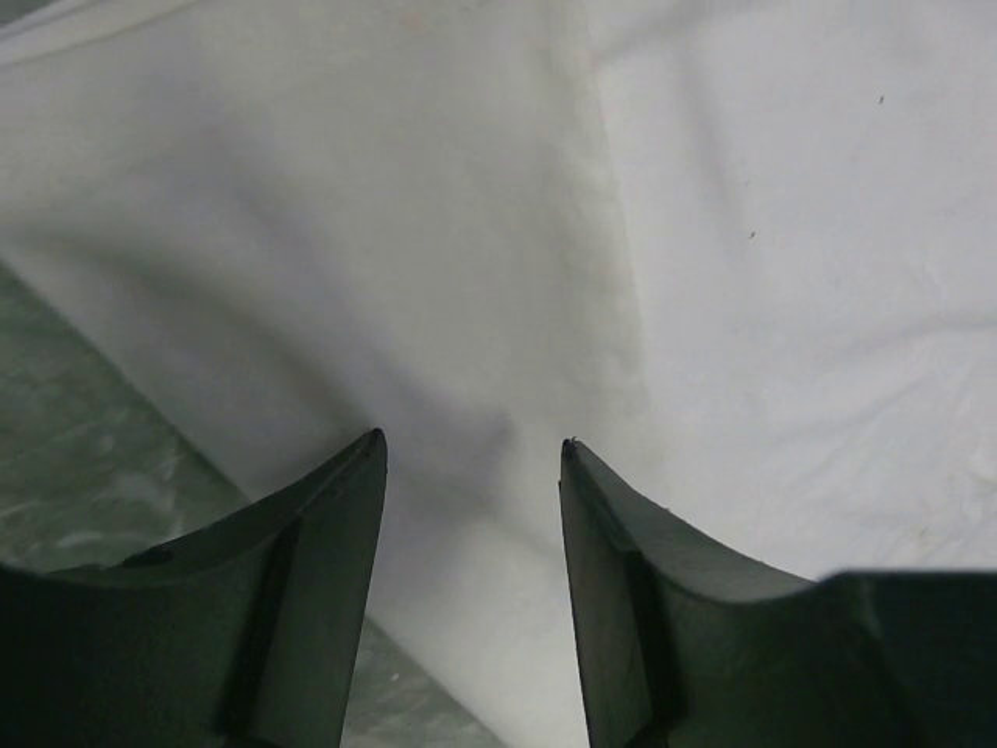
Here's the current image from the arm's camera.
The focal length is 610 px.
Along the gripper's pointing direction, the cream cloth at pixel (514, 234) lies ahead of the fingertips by 45 millimetres.
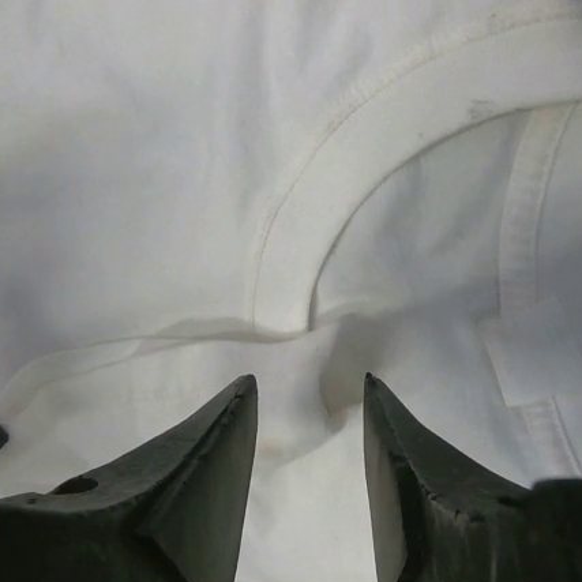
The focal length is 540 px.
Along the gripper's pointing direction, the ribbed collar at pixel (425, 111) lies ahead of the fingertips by 66 millimetres.
